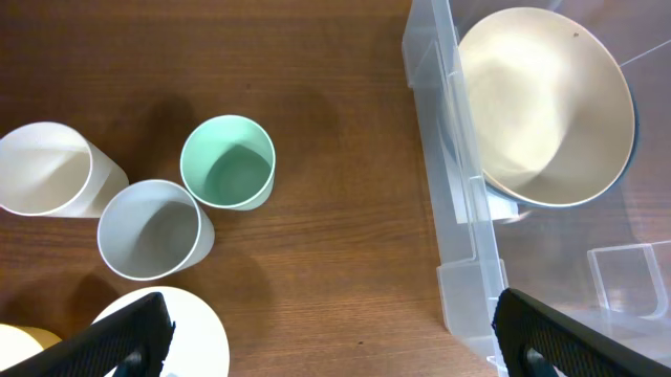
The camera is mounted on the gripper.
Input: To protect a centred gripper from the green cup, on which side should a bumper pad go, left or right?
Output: Left.
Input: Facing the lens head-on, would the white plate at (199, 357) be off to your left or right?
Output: Right.
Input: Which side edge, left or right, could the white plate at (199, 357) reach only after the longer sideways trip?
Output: Right.
